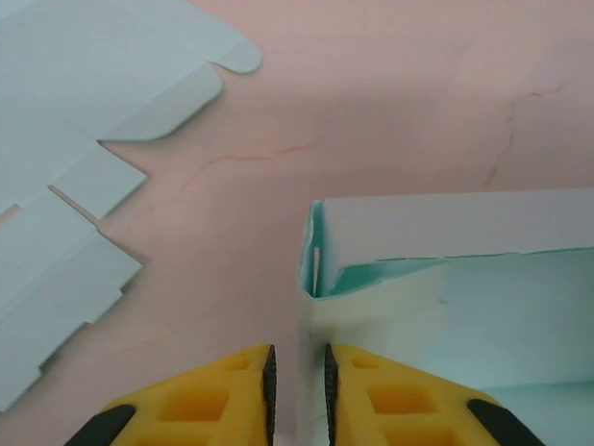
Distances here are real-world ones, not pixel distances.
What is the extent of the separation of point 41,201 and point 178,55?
0.463 ft

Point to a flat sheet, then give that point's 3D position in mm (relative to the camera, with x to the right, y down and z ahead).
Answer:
[63, 136], at (-145, -54, 233)

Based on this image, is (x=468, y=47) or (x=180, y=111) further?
(x=468, y=47)

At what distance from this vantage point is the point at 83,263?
0.644 feet

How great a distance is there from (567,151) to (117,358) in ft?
1.049

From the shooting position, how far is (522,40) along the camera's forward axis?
1.088 ft

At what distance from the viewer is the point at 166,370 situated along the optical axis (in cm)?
17.8

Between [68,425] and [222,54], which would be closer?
[68,425]

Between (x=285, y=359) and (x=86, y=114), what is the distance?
198 millimetres

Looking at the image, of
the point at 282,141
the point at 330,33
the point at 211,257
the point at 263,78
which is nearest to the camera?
the point at 211,257

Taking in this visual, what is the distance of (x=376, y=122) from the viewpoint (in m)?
0.267

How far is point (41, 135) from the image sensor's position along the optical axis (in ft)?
0.760

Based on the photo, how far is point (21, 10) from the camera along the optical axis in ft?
0.921

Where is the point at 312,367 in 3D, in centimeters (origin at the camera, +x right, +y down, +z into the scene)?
(0.5, 4.5, 11.6)

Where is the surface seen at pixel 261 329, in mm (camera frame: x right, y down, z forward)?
(-18, 54, 192)

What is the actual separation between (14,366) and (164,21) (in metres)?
0.256

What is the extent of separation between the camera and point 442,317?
0.131 metres

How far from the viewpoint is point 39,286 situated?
189 millimetres
